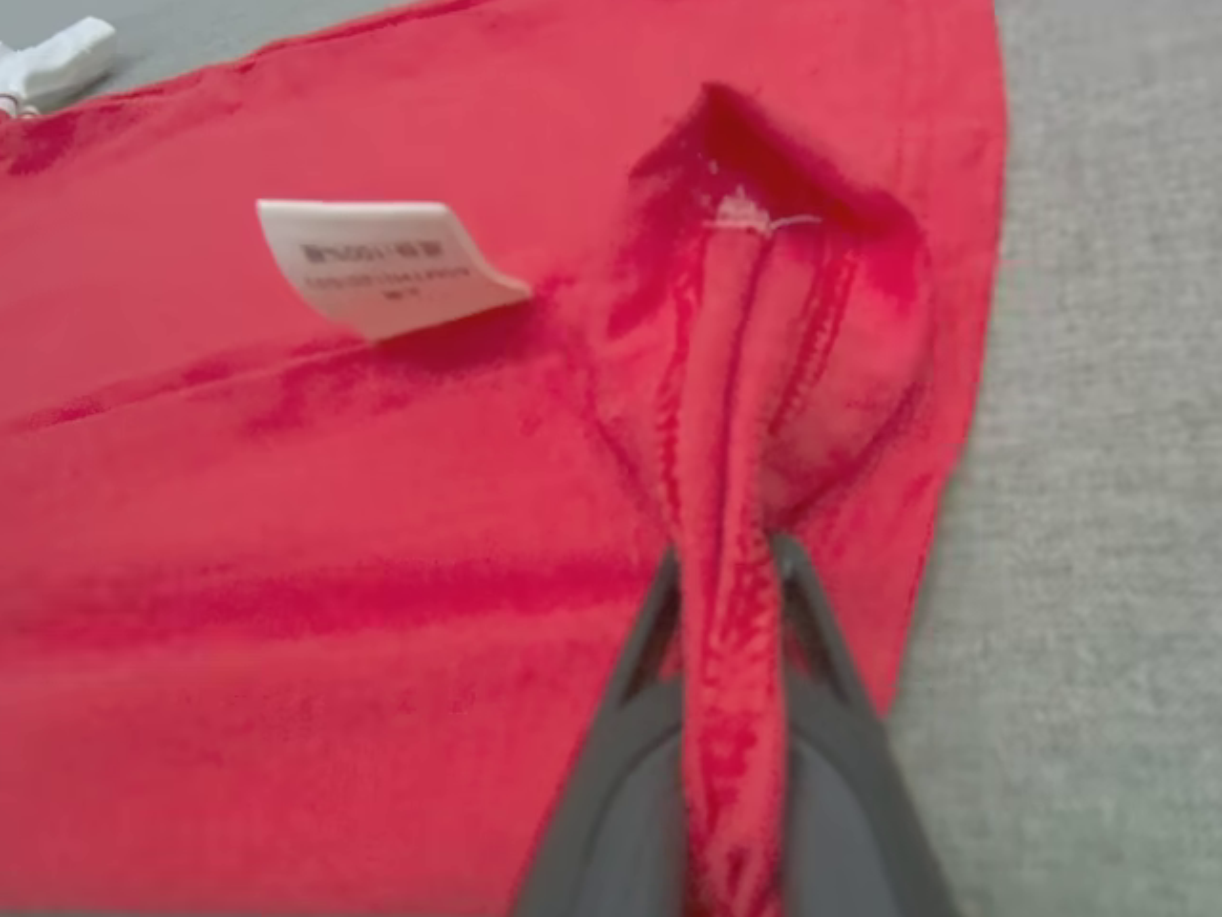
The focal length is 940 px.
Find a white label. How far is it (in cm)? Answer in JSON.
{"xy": [380, 264], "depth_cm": 14.0}
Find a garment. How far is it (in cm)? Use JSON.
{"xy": [100, 558], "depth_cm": 14.5}
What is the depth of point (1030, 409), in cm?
12.0
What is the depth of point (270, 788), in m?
0.12
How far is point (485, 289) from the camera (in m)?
0.14
